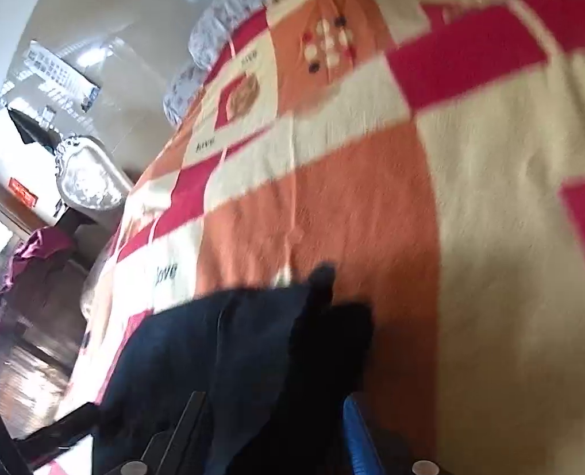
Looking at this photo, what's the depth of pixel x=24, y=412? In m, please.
1.764 metres

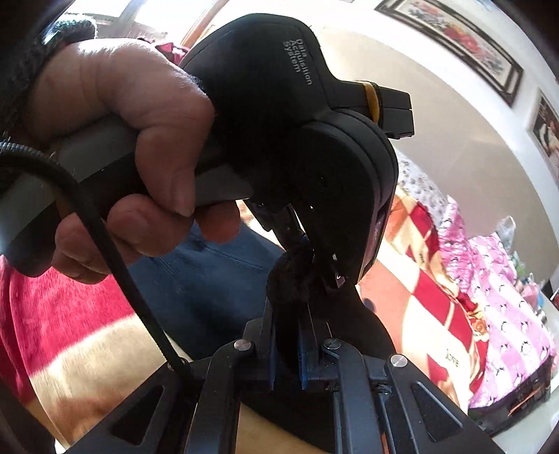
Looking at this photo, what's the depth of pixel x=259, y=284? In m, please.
0.187 metres

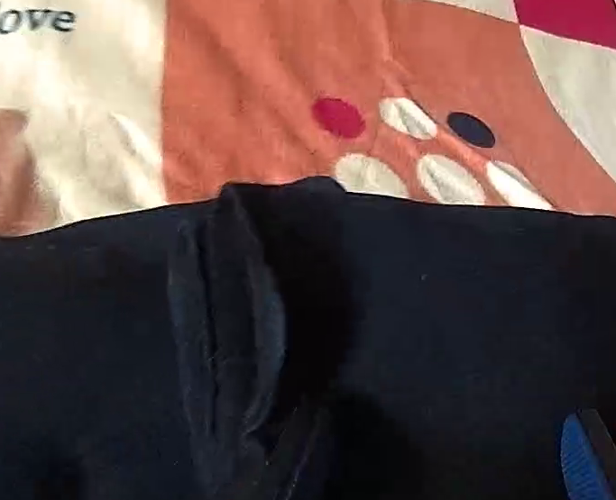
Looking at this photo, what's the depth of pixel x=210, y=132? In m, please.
0.239 metres

